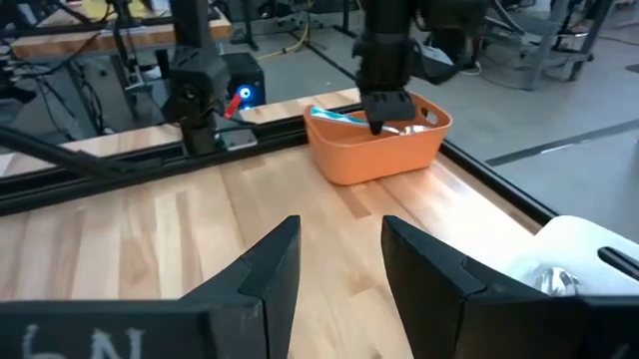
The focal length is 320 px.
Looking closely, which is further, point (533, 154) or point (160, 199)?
point (533, 154)

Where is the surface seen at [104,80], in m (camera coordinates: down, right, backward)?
(-0.874, -1.935, -2.909)

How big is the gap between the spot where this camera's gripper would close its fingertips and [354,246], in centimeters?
28.5

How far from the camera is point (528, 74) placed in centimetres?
304.9

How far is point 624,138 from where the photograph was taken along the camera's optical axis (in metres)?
2.162

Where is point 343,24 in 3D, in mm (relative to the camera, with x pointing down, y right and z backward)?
(-2137, 366, -4529)

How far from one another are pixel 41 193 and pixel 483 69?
3637mm

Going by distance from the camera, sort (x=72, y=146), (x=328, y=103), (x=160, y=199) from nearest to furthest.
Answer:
(x=160, y=199), (x=72, y=146), (x=328, y=103)

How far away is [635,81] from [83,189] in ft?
13.584

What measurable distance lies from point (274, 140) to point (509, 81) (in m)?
3.175

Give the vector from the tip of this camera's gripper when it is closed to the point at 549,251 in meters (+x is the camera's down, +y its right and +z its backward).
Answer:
(0.057, 0.222, -0.213)

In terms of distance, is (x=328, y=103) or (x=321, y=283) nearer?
(x=321, y=283)

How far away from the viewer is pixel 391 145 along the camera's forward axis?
442 millimetres

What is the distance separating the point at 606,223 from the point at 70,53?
244.3 centimetres

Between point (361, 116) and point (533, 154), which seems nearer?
point (361, 116)

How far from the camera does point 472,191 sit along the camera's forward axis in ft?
1.510

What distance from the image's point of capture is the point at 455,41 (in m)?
0.383

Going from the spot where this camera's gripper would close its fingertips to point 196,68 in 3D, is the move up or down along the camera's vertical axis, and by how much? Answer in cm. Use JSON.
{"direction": "up", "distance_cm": 16.0}

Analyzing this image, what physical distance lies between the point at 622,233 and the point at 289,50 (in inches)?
134.62

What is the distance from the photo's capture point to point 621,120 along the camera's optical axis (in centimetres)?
236.3

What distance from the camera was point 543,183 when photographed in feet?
5.864

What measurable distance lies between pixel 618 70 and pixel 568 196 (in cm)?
243.6

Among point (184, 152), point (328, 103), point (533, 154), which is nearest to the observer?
point (184, 152)

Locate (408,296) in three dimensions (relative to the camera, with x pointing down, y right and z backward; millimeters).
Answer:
(32, 24, -85)

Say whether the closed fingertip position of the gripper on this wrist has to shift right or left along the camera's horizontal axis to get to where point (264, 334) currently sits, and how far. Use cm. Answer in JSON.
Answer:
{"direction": "left", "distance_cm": 2.0}

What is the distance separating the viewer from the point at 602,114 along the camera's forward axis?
8.002 ft

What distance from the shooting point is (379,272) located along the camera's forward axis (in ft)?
1.163
